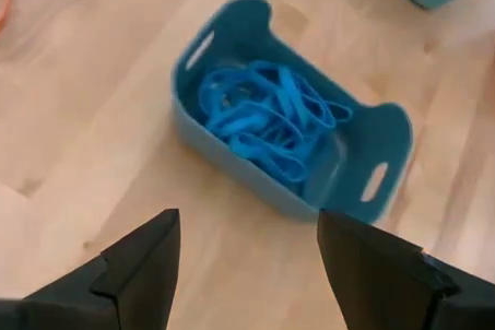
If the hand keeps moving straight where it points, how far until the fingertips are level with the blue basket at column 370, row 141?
about 0.158 m

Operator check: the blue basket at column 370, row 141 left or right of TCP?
right

